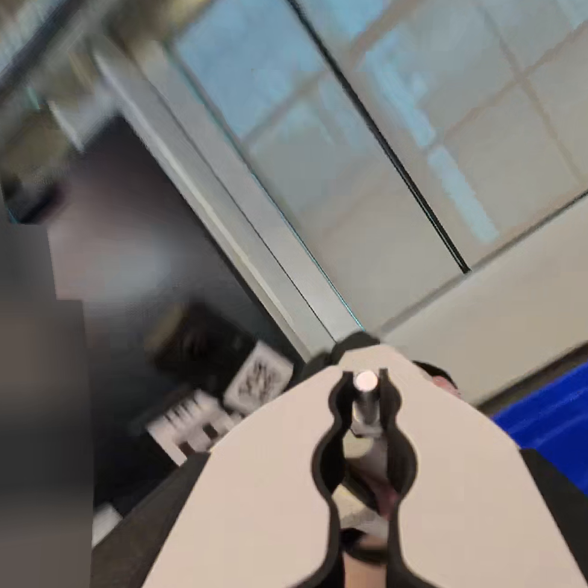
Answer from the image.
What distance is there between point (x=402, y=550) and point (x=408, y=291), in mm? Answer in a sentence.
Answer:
A string stretched from point (x=402, y=550) to point (x=408, y=291) would measure 2950 mm.
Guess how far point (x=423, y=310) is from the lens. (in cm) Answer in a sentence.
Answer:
Point (x=423, y=310) appears at a camera distance of 286.3 cm.
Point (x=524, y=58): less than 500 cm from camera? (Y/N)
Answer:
Y
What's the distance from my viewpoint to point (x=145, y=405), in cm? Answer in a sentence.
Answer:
The distance between the lens and point (x=145, y=405) is 170.3 cm.
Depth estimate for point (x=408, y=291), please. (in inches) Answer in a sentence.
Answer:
Seen from the camera, point (x=408, y=291) lies at a depth of 115.5 in.
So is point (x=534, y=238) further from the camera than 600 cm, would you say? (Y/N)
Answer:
N
